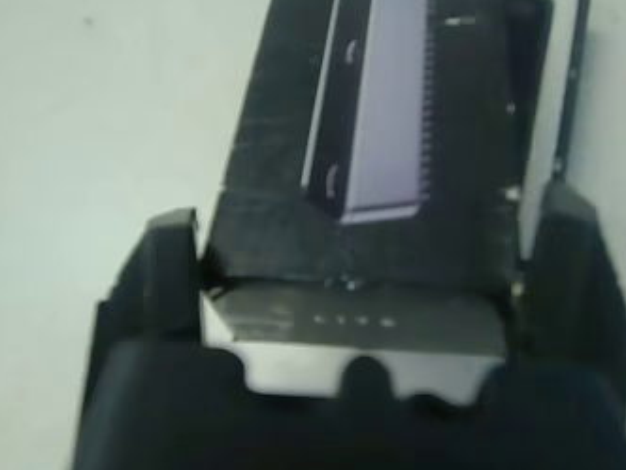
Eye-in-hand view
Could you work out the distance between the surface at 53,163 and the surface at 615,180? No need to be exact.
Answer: ~8 inches
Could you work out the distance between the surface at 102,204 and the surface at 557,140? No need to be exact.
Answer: ~6 inches
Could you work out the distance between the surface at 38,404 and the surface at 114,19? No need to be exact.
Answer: ~6 inches
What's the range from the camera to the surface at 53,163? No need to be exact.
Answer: ~8 inches
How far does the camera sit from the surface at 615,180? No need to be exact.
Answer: ~7 inches
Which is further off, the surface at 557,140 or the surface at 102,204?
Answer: the surface at 102,204
